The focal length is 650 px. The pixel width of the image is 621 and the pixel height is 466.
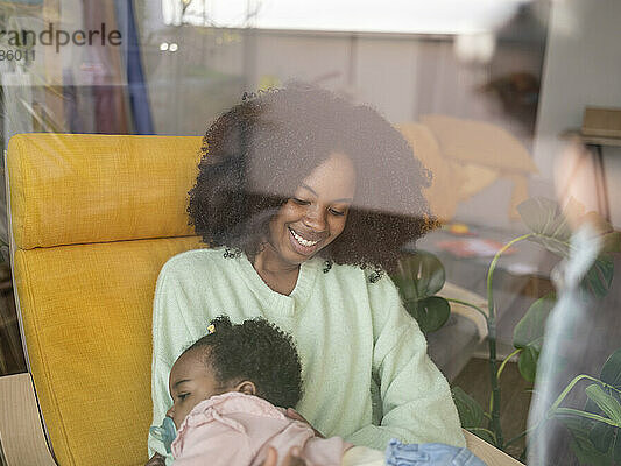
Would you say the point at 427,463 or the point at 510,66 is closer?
the point at 427,463

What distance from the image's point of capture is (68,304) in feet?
3.55

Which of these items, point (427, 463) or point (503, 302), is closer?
point (427, 463)

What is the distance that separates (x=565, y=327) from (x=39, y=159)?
0.90 m

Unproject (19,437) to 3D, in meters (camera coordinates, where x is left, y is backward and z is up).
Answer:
(0.51, -1.13, -0.36)

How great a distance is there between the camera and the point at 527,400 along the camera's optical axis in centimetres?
109

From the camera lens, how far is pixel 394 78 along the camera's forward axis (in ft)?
3.47

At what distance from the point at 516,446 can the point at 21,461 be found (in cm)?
84

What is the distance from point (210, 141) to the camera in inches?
43.5

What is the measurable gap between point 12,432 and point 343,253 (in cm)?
67

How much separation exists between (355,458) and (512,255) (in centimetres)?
42

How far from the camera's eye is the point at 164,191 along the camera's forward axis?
1.14 m

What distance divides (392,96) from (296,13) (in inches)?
11.0

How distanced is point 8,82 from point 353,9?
0.79 m

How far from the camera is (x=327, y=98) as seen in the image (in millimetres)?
1056

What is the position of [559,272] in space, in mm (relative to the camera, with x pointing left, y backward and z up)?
(-389, -1024, -61)

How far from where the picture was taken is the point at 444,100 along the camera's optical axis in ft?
3.42

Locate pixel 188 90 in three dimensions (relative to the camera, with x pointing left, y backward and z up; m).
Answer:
(0.28, -1.47, 0.32)

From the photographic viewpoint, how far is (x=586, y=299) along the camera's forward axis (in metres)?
1.02

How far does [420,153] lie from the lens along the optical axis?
1.05 metres
